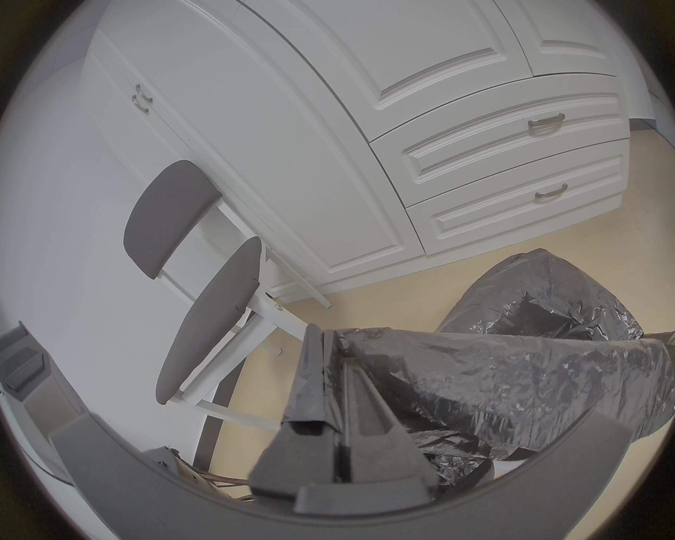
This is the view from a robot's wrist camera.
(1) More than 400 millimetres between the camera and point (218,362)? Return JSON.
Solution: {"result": false}
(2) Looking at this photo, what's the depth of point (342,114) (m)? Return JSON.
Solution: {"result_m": 0.296}
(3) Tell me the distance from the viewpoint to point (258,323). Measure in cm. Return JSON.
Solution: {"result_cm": 27.8}
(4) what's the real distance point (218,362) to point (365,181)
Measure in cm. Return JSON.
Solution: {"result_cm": 48.7}
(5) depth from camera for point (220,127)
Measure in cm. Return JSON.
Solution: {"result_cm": 33.4}
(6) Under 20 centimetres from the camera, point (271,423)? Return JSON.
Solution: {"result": false}
